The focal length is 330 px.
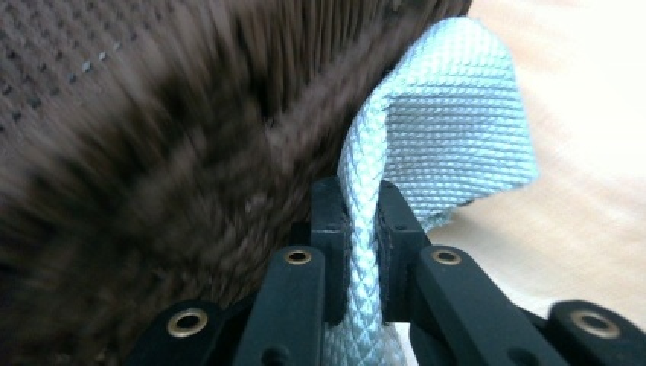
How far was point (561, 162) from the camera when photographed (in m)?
0.178

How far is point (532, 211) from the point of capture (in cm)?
16.6

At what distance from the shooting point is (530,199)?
16.9 cm

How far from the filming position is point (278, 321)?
0.053 m

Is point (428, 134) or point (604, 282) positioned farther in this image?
point (604, 282)

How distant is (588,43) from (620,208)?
4.70 inches

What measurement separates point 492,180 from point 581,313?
0.079 m

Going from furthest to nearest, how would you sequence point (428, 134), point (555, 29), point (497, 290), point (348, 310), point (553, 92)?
point (555, 29) > point (553, 92) > point (428, 134) > point (348, 310) > point (497, 290)

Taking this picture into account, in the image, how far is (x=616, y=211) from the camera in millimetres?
165

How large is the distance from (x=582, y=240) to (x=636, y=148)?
69mm

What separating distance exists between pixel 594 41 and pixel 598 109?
5.8cm

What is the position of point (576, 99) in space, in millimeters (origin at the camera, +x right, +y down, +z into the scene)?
(152, -49, 196)

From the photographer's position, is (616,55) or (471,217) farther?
(616,55)

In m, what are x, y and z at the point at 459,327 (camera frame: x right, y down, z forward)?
(0.022, 0.023, 0.053)

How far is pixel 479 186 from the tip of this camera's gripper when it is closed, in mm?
58

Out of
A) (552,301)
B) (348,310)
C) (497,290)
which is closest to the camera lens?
(497,290)

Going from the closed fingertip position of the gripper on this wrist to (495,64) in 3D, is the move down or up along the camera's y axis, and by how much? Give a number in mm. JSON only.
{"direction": "up", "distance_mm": 41}

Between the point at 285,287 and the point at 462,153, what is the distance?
90mm

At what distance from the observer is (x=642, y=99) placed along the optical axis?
7.68 inches

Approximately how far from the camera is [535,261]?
15.5cm

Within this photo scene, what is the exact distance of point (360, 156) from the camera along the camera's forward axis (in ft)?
0.295

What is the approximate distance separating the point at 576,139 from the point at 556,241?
0.065 m

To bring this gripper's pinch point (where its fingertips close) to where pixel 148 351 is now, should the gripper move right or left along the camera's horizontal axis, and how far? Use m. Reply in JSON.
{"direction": "left", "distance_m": 0.036}

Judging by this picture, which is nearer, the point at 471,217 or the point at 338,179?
the point at 338,179

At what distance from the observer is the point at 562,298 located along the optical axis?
147 mm

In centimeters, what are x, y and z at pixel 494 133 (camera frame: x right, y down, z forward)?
(5.9, -1.7, 11.4)

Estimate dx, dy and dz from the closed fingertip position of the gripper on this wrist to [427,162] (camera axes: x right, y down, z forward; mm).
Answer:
(31, -14, 14)
